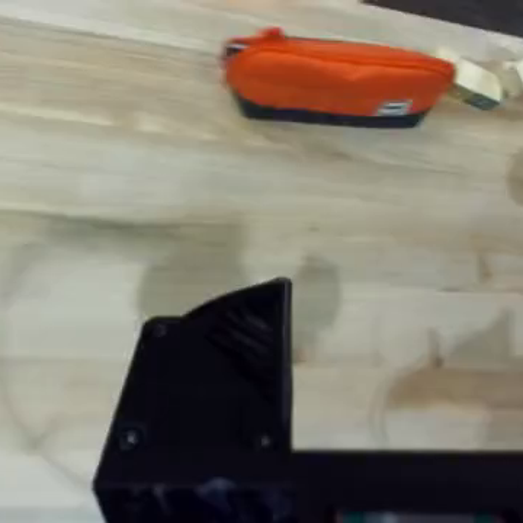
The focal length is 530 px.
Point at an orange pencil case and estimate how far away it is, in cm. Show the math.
Location: (333, 82)
Endpoints: (226, 70), (447, 88)
Span in pixels = √((447 - 226)² + (88 - 70)²) = 222 px
Actual span ≈ 22.6 cm
Distance = focal length × actual span / span in pixels = 530 × 22.6 / 222 = 54.0 cm
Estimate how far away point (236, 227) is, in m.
0.55
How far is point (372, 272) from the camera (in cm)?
58.8
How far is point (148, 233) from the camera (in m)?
0.53
